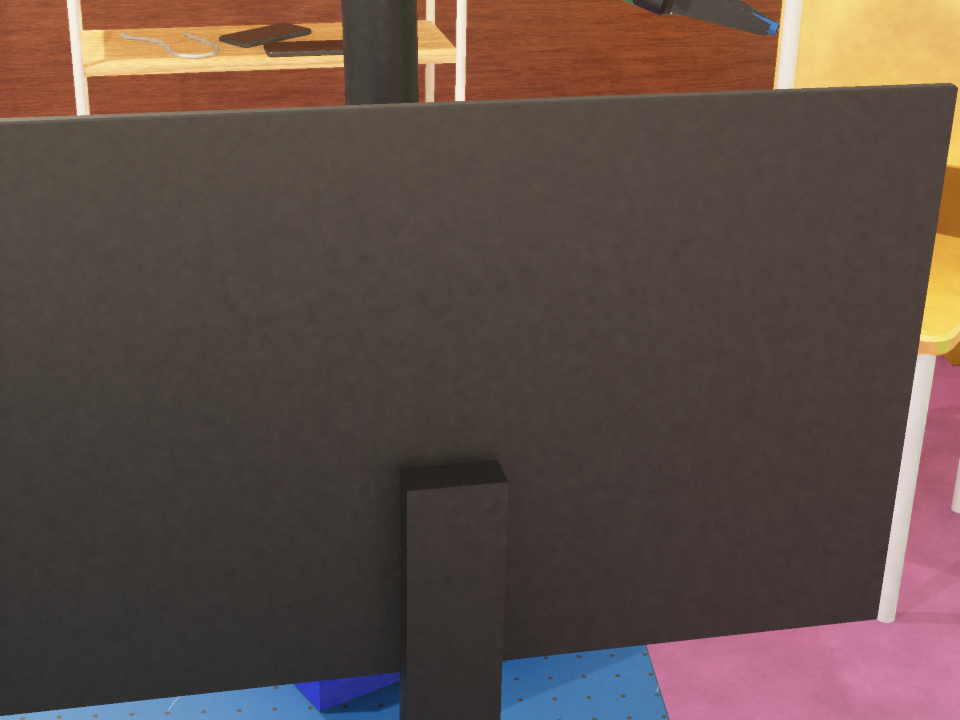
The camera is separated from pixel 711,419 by 34.8 inches.
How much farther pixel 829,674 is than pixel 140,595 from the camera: 52.5 inches.
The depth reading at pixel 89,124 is 29.2 inches.
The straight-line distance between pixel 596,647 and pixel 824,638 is 55.8 inches.
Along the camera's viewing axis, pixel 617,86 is 157.6 inches out.
